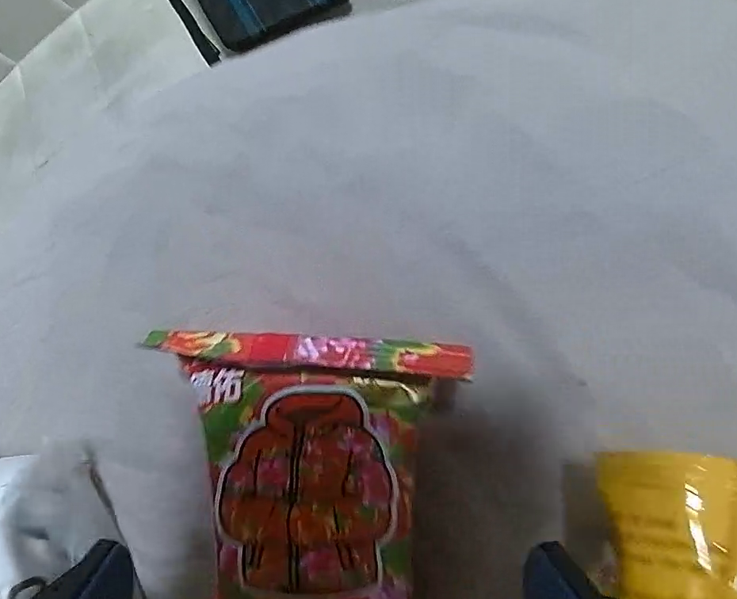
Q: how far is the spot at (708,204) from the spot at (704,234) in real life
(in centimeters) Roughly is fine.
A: My estimate is 1 cm.
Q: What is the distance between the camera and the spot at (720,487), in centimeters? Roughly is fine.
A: The spot at (720,487) sits about 9 cm away.
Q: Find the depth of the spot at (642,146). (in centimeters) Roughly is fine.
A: It's roughly 14 cm from the lens.
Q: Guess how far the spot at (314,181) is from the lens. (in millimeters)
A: Somewhere near 149 mm.
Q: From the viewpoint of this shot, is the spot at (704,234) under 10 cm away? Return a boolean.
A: False
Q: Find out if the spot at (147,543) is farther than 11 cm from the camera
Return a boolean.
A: True
